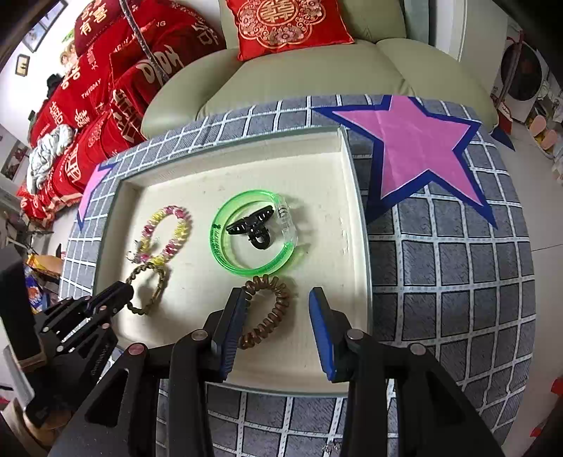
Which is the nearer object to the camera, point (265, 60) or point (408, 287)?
point (408, 287)

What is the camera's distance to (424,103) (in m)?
0.20

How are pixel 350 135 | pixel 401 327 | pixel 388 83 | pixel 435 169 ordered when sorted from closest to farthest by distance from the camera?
pixel 401 327 → pixel 435 169 → pixel 350 135 → pixel 388 83

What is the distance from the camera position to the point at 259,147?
199 mm

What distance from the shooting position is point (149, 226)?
0.730 ft

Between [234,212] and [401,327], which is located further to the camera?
[234,212]

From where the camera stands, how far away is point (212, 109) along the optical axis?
1.471 ft

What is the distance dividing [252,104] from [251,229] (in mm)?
375

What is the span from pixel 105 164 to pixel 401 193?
55.0 centimetres

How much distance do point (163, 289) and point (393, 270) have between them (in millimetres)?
214

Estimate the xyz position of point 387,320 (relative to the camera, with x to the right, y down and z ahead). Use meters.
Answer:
(0.085, 0.061, 0.141)

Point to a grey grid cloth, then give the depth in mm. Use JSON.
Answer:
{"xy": [457, 281], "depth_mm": 133}

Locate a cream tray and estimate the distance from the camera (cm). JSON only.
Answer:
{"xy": [355, 196], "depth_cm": 14.9}

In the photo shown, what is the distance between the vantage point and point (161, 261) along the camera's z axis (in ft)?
0.67

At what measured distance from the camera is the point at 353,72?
14.52 inches

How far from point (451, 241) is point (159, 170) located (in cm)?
32.1

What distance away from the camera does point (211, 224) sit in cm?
20.5

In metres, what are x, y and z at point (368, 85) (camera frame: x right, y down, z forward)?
(0.193, -0.323, 0.336)

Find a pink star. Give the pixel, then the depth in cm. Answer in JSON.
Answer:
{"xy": [415, 148], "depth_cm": 18.0}

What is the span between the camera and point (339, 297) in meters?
0.16

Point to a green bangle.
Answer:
(225,260)

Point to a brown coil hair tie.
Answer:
[277, 309]
